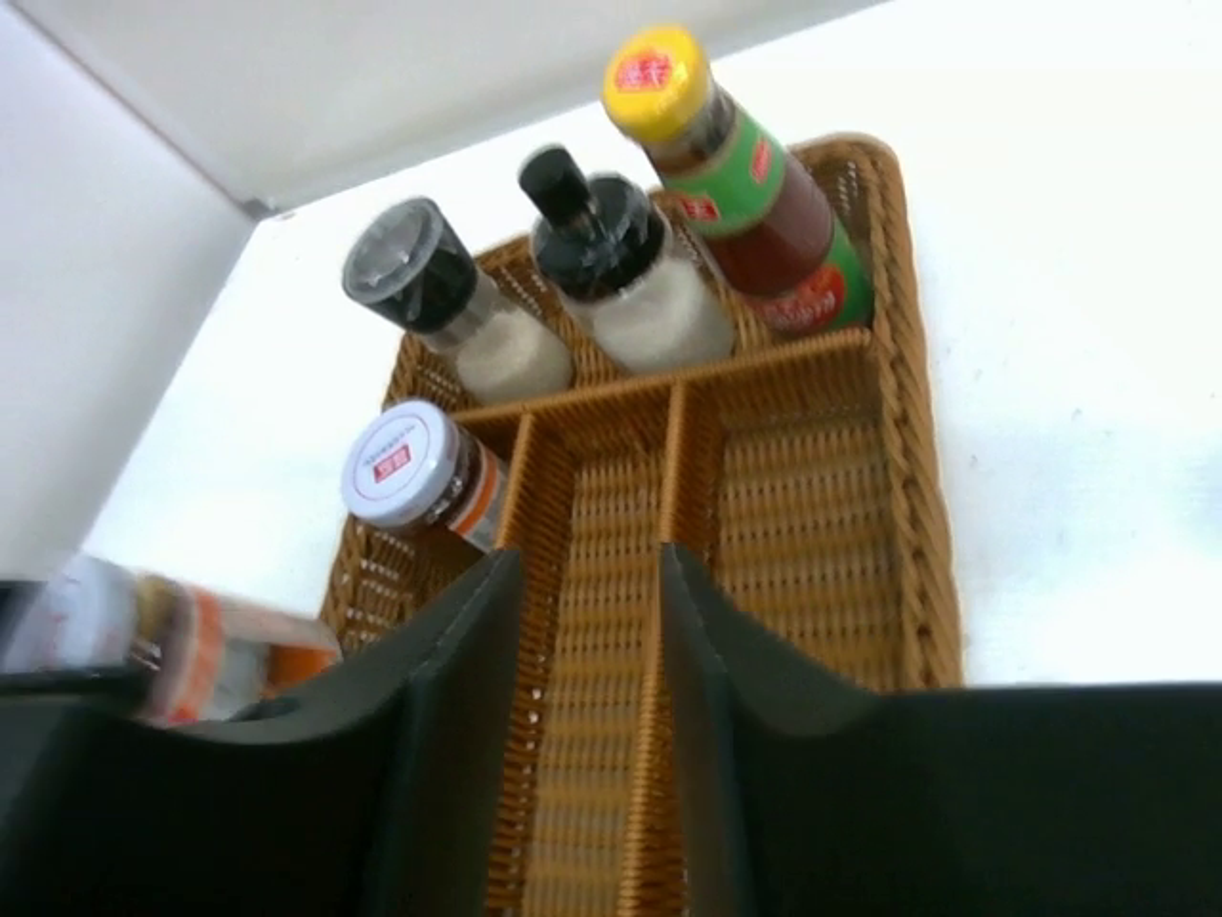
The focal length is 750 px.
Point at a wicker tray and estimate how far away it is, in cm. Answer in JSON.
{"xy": [783, 459], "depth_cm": 35.4}
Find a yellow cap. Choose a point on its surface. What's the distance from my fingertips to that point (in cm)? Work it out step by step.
Where the fingertips would meet: pixel (589, 562), depth ≈ 14.9 cm
Yellow cap: pixel (655, 81), depth ≈ 22.1 cm
Forward = object depth - fingertip depth = 22.1 - 14.9 = 7.2 cm
Right of the fingertips ≈ 1.7 cm
Down from the fingertips ≈ -13.3 cm
Total distance = sqrt(forward^2 + right^2 + down^2) = sqrt(7.2^2 + 1.7^2 + (-13.3)^2) = 15.2 cm
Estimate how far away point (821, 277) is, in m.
0.30
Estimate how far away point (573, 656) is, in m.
0.36
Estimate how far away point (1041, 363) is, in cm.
32.7
